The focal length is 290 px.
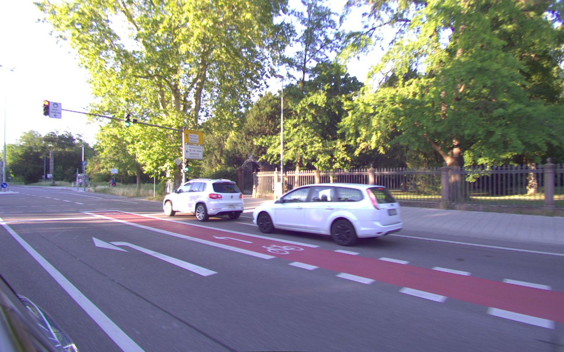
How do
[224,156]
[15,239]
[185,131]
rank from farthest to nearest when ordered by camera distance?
[224,156] > [185,131] > [15,239]

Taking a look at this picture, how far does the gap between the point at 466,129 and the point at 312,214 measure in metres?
9.62

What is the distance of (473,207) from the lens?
42.9 feet

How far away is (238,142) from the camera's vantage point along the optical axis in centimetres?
4539

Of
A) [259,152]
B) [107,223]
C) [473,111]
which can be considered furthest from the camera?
[259,152]

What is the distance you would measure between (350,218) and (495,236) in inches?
206

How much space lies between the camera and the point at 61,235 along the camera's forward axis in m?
8.03

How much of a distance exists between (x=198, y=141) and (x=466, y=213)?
1809 cm

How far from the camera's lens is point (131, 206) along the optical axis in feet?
62.8

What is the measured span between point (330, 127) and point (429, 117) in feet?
60.8

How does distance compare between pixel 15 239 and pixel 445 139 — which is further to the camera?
pixel 445 139

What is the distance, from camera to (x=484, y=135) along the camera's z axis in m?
13.9

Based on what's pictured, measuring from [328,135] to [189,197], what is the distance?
2412 cm

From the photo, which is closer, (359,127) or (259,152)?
(359,127)

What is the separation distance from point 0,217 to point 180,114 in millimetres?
13575

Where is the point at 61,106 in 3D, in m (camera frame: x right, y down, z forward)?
(-12.42, -3.82, 16.83)

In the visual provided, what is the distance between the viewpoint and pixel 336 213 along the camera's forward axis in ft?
23.3

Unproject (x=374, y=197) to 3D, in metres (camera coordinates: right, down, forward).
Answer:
(2.20, 0.51, 6.70)

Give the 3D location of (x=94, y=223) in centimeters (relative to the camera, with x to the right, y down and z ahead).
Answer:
(-663, 173, 1062)

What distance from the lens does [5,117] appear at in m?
33.9

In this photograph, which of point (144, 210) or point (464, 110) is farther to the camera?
point (144, 210)

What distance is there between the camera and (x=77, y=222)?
1081 cm

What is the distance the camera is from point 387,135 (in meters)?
17.6
